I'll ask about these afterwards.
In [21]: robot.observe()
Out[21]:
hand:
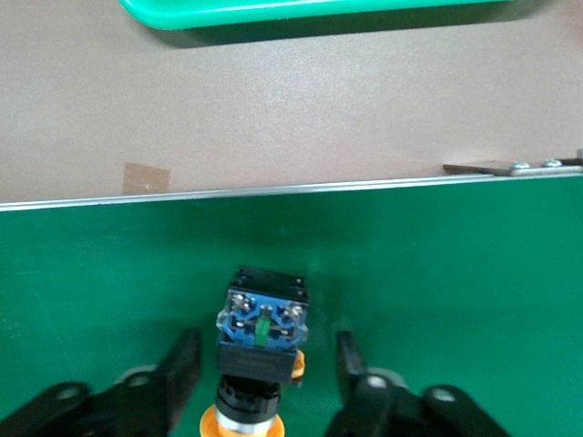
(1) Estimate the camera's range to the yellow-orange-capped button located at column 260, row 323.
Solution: 12.9 cm.
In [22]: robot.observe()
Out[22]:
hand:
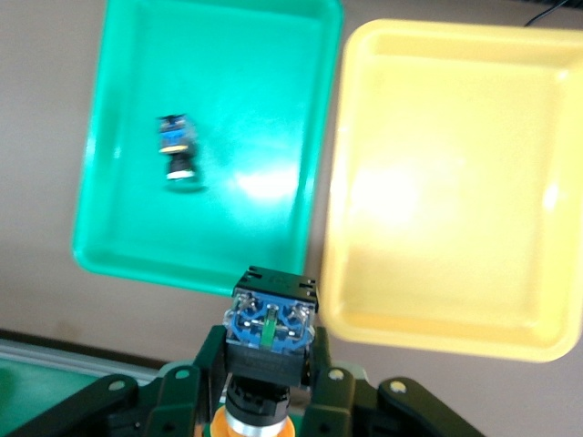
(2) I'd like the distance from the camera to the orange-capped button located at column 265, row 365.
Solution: 13.7 cm.
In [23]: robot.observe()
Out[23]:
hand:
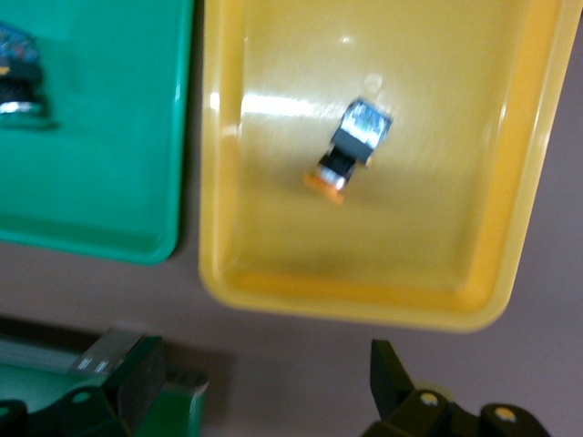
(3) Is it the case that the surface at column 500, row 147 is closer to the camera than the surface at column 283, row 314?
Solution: Yep.
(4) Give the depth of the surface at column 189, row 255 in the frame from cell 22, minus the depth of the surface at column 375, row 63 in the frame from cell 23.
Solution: 11.5 cm.
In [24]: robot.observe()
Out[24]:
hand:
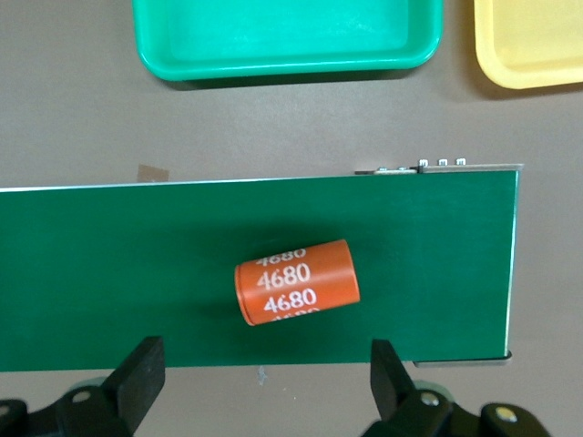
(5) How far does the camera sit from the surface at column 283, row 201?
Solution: 26.2 cm.
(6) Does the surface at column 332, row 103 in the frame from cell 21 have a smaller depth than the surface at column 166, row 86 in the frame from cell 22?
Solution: Yep.
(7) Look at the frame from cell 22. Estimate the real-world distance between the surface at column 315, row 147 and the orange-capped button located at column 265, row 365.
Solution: 27.1 cm.
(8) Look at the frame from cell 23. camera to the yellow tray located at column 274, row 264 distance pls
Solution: 32.9 cm.
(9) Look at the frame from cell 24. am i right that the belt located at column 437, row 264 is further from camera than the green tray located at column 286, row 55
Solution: Nope.
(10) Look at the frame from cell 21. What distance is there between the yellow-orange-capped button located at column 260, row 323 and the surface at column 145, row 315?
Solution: 7.1 cm.
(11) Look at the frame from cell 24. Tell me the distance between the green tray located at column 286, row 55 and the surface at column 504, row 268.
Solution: 25.3 cm.
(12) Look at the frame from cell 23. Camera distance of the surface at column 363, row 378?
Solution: 34.9 cm.
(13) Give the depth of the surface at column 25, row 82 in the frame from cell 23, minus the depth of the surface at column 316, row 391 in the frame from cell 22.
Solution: 18.7 cm.
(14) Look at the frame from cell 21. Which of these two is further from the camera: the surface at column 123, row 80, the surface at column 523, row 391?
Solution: The surface at column 123, row 80.
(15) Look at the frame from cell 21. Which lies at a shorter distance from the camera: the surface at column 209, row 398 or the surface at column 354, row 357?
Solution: The surface at column 354, row 357.
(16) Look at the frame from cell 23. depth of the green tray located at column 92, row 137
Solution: 31.7 cm.
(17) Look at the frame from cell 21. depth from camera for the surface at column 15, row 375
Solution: 17.6 cm.
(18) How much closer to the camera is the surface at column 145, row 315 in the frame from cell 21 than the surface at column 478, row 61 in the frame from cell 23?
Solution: 11.0 cm.
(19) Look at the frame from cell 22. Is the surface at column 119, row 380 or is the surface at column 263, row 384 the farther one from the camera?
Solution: The surface at column 263, row 384.
